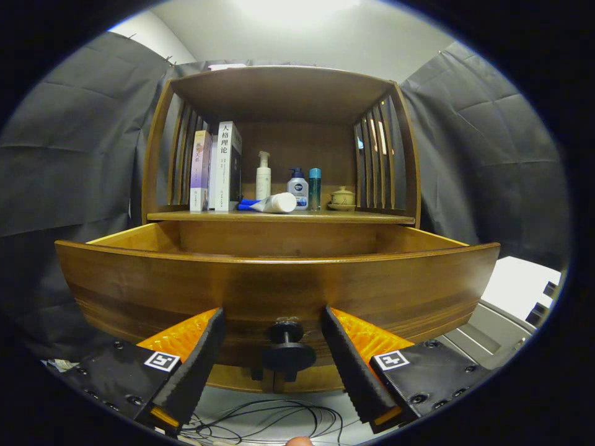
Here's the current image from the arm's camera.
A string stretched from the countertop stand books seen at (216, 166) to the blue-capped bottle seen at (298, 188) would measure 23.3 centimeters.
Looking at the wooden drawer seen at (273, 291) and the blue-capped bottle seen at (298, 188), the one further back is the blue-capped bottle.
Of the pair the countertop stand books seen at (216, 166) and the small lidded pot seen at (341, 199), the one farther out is the small lidded pot.
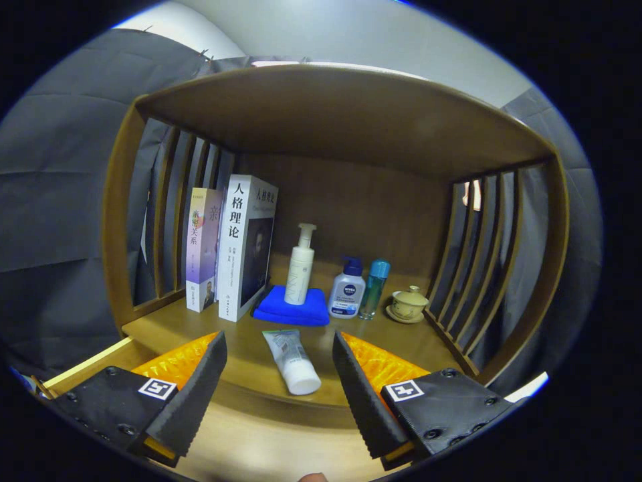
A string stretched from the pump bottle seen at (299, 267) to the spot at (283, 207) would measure 17.5 centimeters.
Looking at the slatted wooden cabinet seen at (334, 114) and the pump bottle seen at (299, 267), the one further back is the pump bottle.
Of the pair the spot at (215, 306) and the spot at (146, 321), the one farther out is the spot at (215, 306).
